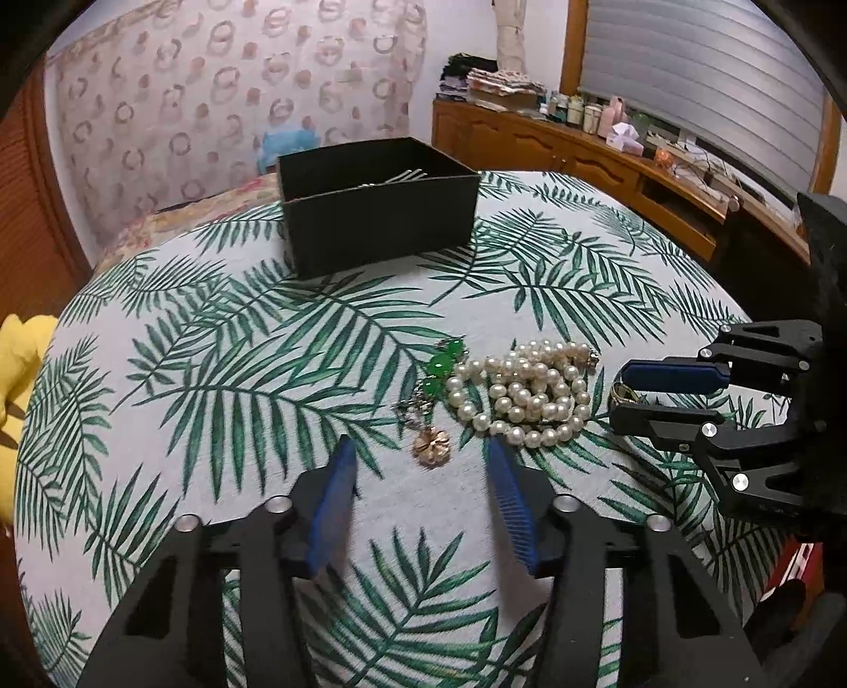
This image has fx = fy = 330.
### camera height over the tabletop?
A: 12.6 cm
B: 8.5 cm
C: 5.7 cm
A

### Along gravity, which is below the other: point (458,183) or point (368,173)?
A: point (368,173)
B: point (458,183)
A

